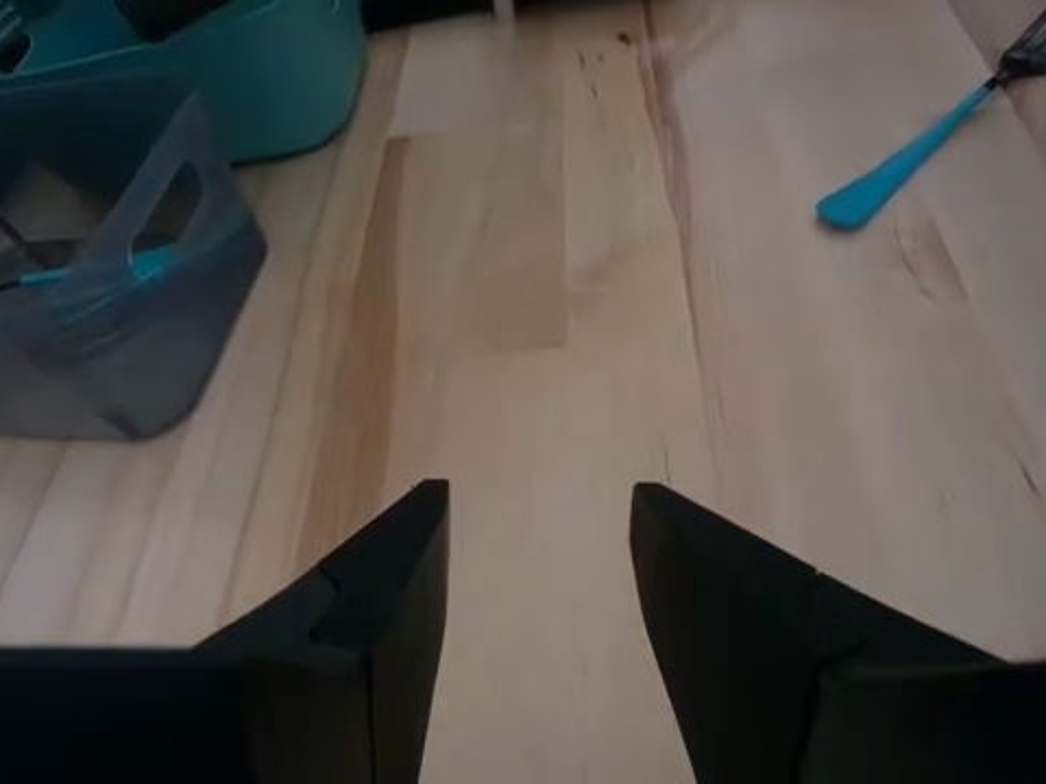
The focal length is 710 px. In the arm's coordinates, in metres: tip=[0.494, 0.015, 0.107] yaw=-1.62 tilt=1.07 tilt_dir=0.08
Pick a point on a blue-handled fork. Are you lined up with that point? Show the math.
Blue-handled fork: pixel (1038, 42)
Going straight down, the gripper lands at: (616, 721)
Offset right in the picture ≈ 0.212 m
Offset up in the picture ≈ 0.255 m
Picture right, in the arm's axes = (cos(yaw), sin(yaw)) = (cos(-1.62), sin(-1.62)) = (-0.049, -0.999)
Picture up, in the arm's axes = (-sin(yaw), cos(yaw)) = (0.999, -0.049)
Move = offset right × picture right + offset up × picture up = 0.212 × (-0.049, -0.999) + 0.255 × (0.999, -0.049) = (0.244, -0.224) m
Goal = tip + move = (0.494, 0.015) + (0.244, -0.224) = (0.738, -0.209) m
Distance to move = √(0.244² + (-0.224)²) = 0.331 m
Lined up (within 0.02 m)? 0.331 ≥ 0.02, so no
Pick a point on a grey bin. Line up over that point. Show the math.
Grey bin: pixel (79, 360)
Going straight down, the gripper lands at: (616, 721)
Offset right in the picture ≈ -0.167 m
Offset up in the picture ≈ 0.110 m
Picture right, in the arm's axes = (cos(yaw), sin(yaw)) = (cos(-1.62), sin(-1.62)) = (-0.049, -0.999)
Picture up, in the arm's axes = (-sin(yaw), cos(yaw)) = (0.999, -0.049)
Move = offset right × picture right + offset up × picture up = -0.167 × (-0.049, -0.999) + 0.110 × (0.999, -0.049) = (0.118, 0.161) m
Goal = tip + move = (0.494, 0.015) + (0.118, 0.161) = (0.612, 0.176) m
Distance to move = √(0.118² + 0.161²) = 0.200 m
Lined up to begin with (within 0.02 m)? 0.200 ≥ 0.02, so no
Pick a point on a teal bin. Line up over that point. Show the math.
Teal bin: pixel (273, 53)
Going straight down, the gripper lands at: (616, 721)
Offset right in the picture ≈ -0.120 m
Offset up in the picture ≈ 0.280 m
Picture right, in the arm's axes = (cos(yaw), sin(yaw)) = (cos(-1.62), sin(-1.62)) = (-0.049, -0.999)
Picture up, in the arm's axes = (-sin(yaw), cos(yaw)) = (0.999, -0.049)
Move = offset right × picture right + offset up × picture up = -0.120 × (-0.049, -0.999) + 0.280 × (0.999, -0.049) = (0.286, 0.106) m
Goal = tip + move = (0.494, 0.015) + (0.286, 0.106) = (0.780, 0.121) m
Distance to move = √(0.286² + 0.106²) = 0.305 m
Lined up to begin with (within 0.02 m)? 0.305 ≥ 0.02, so no
